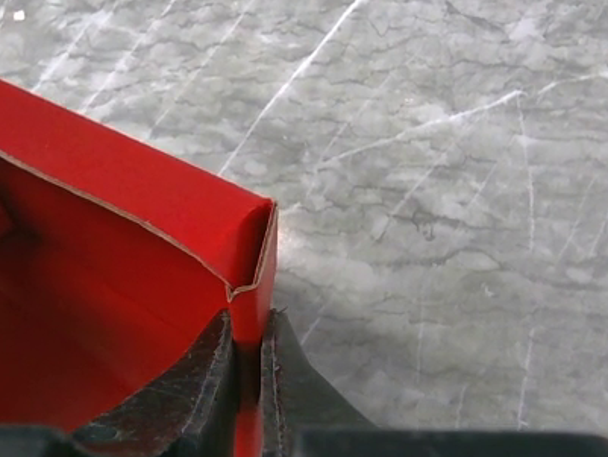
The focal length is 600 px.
Would the spot at pixel 196,111 be more than 0.21 metres from the camera in this shot? Reply YES or NO.

YES

Between the spot at pixel 185,207 and the spot at pixel 404,406, what's the distance?

approx. 0.157 metres

Tell me if the spot at pixel 214,267 is beyond 0.05 metres from the camera. Reply YES or NO.

YES

